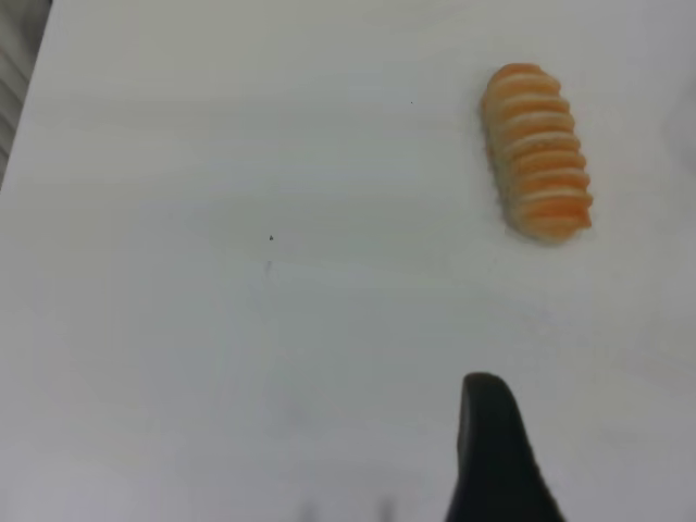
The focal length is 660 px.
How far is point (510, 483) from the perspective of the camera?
9.1cm

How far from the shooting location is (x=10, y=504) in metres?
0.424

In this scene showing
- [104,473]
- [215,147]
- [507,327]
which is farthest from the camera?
[215,147]

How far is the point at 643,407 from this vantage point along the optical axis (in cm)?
45.4

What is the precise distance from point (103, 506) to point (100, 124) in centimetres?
28.8

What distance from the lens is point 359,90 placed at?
54.8 centimetres

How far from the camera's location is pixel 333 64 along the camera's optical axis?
557 mm

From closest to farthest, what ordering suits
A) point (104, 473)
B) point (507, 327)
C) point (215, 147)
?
point (104, 473) → point (507, 327) → point (215, 147)

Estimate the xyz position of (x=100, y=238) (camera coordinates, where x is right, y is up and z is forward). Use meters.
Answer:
(-0.187, 0.022, 0.494)

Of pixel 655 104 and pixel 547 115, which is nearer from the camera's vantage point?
pixel 547 115

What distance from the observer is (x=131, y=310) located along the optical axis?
473 millimetres

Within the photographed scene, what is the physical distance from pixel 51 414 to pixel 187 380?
0.090 meters

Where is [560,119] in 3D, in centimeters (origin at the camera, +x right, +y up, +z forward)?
(15.3, 11.2, 50.1)

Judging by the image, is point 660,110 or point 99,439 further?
point 660,110

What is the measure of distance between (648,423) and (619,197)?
0.565 ft

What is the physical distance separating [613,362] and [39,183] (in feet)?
1.444

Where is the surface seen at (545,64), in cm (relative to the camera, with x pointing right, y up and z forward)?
(15.9, 17.2, 56.3)

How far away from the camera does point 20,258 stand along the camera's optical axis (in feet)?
1.597

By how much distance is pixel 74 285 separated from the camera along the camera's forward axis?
1.572 feet

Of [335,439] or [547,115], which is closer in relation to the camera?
[335,439]

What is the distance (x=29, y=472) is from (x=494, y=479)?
0.422m

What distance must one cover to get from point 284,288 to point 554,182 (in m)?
0.207

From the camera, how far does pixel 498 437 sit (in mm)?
102
